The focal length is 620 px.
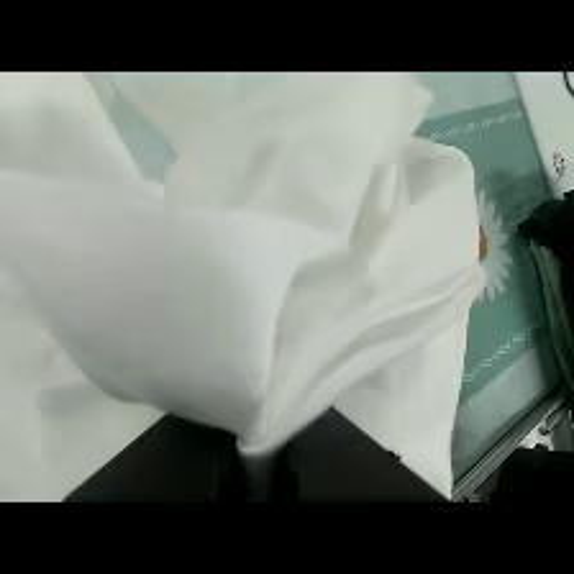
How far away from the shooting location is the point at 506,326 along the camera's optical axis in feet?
2.102

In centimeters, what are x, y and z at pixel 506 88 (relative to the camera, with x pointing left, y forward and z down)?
(-27.4, 70.6, -24.0)

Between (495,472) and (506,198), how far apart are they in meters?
0.294

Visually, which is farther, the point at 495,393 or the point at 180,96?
the point at 495,393

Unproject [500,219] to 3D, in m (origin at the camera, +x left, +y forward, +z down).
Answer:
(-0.252, 0.664, -0.084)

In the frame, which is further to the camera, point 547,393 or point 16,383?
point 547,393

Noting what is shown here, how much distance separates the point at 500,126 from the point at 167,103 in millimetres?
428

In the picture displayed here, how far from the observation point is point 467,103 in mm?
654

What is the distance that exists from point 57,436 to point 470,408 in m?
0.394

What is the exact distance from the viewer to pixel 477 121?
662 millimetres

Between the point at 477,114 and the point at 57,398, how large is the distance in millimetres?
535

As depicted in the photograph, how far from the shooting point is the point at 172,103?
424 millimetres

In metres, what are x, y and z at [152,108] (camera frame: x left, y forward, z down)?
(0.078, 0.415, -0.127)

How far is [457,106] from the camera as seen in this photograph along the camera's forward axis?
64.2 centimetres

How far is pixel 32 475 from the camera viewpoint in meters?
0.328

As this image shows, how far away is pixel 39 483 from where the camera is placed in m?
0.330

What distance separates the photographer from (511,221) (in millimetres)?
675

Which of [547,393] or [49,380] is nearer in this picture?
[49,380]

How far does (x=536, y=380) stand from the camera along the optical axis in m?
0.661

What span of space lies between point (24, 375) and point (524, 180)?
0.591 meters

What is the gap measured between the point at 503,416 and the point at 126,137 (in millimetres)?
450
